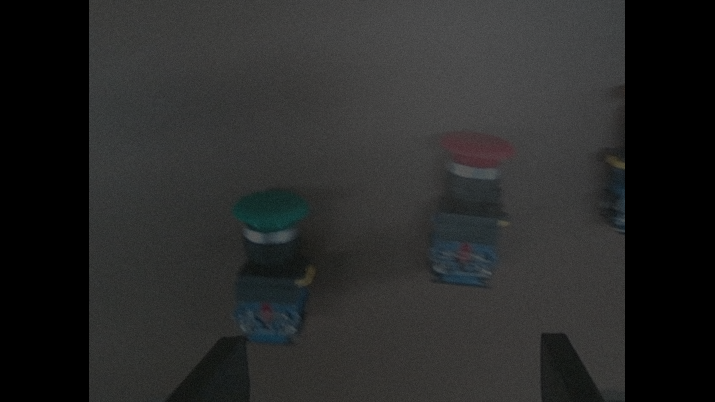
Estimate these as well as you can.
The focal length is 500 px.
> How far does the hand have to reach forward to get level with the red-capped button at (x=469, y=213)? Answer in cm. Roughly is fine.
10 cm
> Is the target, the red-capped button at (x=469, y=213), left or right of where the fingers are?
Right
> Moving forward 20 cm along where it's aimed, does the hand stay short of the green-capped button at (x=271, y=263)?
No
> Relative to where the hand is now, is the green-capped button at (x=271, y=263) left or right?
Left
